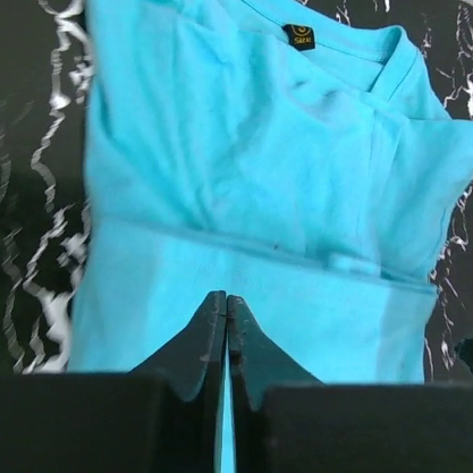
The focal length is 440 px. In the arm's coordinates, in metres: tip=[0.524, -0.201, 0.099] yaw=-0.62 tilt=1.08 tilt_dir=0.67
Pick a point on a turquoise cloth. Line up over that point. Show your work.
Turquoise cloth: pixel (270, 174)
Going straight down, the gripper lands at: (160, 310)
Offset right in the picture ≈ 0.058 m
Offset up in the picture ≈ 0.076 m
Picture right, in the arm's axes = (cos(yaw), sin(yaw)) = (cos(-0.62), sin(-0.62)) = (0.814, -0.581)
Picture up, in the arm's axes = (-sin(yaw), cos(yaw)) = (0.581, 0.814)
Move = offset right * picture right + offset up * picture up = 0.058 * (0.814, -0.581) + 0.076 * (0.581, 0.814) = (0.091, 0.028) m
New position = tip + move = (0.524, -0.201) + (0.091, 0.028) = (0.615, -0.173) m
Distance to move = sqrt(0.091^2 + 0.028^2) = 0.095 m
Lined up before the move (within 0.02 m)? 0.095 >= 0.02, so no
